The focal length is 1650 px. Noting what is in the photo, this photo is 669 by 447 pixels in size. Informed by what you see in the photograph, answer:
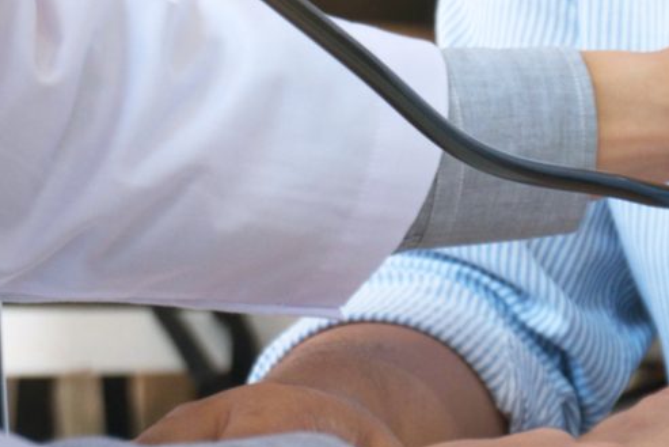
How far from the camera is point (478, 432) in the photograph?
1009 millimetres

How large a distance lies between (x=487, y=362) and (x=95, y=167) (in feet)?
1.03

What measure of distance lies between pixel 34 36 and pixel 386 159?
20 centimetres

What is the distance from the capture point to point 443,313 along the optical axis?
41.0 inches

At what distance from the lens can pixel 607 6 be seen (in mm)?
1150

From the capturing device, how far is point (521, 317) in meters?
1.11

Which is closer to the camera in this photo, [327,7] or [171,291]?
[171,291]

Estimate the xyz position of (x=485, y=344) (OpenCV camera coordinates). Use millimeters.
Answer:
(95, 76, 1037)

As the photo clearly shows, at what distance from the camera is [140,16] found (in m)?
0.89

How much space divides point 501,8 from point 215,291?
0.39 m

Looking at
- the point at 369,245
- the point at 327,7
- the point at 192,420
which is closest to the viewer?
the point at 192,420

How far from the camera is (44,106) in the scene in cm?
81

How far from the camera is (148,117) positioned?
850mm

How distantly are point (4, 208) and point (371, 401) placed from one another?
0.76 feet

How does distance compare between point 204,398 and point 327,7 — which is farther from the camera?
point 327,7

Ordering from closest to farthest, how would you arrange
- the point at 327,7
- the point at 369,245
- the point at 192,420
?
the point at 192,420 < the point at 369,245 < the point at 327,7

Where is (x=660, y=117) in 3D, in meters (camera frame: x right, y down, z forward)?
(0.19, -0.06, 0.94)

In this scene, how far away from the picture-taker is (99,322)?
320 cm

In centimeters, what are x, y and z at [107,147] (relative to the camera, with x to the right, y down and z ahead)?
(-11, -4, 84)

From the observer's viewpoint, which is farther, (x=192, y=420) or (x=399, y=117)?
(x=399, y=117)

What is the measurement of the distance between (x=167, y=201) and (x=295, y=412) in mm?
135

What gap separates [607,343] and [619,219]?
0.29ft

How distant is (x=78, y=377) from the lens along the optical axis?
3.09 meters
